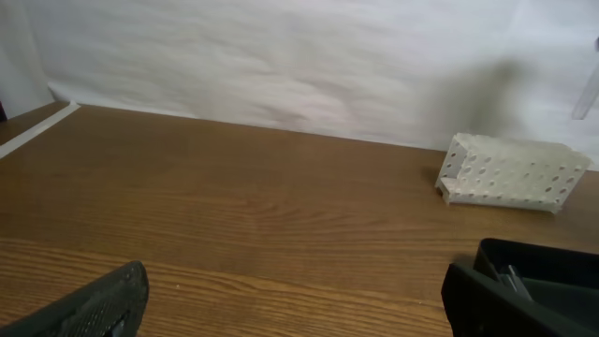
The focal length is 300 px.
Can u tell how long the rack at x=510, y=170 is
Measure in cm. Leave out the unit.
18.8
Say the depth of the rack at x=510, y=170. Measure in cm. Leave out the unit.
43.3
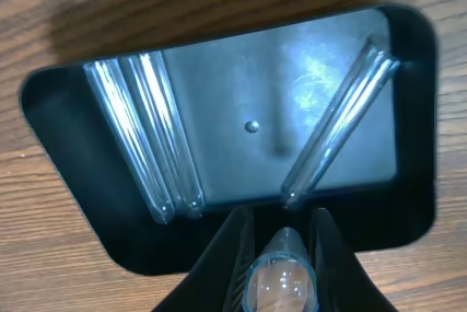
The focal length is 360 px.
Say the depth of the diagonal tube at x=337, y=124. Measure in cm. Leave out the unit.
20.2
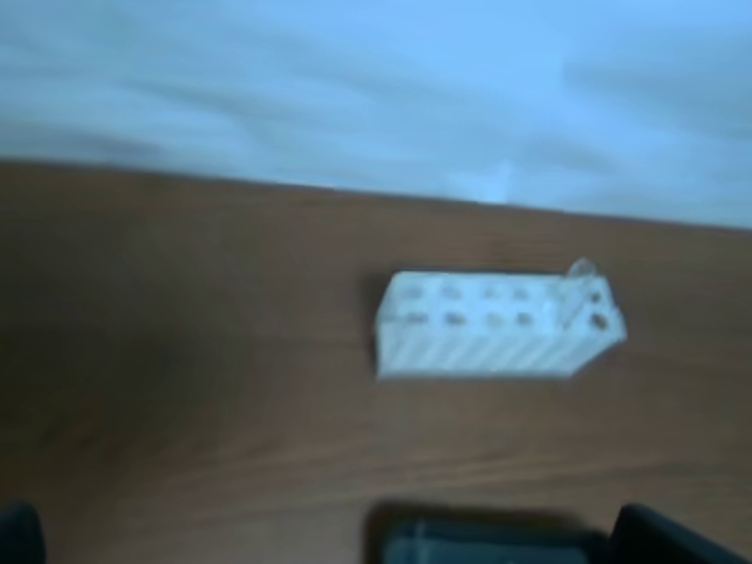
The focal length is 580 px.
Say the depth of the rack at x=496, y=324. Measure in cm. Leave out the unit.
45.0
